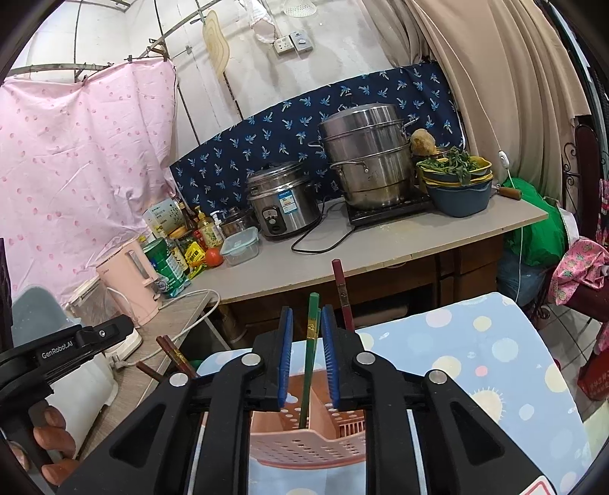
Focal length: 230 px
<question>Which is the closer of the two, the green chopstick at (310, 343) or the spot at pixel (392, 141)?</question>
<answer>The green chopstick at (310, 343).</answer>
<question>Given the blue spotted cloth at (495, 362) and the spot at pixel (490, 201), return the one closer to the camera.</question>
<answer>The blue spotted cloth at (495, 362).</answer>
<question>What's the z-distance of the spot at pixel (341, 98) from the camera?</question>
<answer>84.7 centimetres.</answer>
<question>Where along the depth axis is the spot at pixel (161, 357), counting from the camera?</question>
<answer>43.1 centimetres.</answer>
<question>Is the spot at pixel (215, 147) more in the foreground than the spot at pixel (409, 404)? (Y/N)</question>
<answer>N.</answer>
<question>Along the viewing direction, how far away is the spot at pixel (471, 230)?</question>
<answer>50.8 centimetres.</answer>
